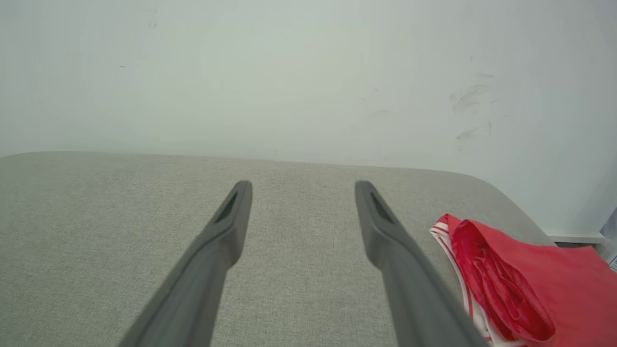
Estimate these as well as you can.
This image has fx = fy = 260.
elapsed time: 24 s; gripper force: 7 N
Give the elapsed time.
24 s
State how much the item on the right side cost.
Can't tell from the photo.
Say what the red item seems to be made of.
It seems to be made of fabric.
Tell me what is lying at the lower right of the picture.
It is a crumpled piece of red cloth with some white and red striped material beside it.
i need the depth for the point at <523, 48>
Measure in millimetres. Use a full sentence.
The point at <523, 48> sits 547 mm from the camera.
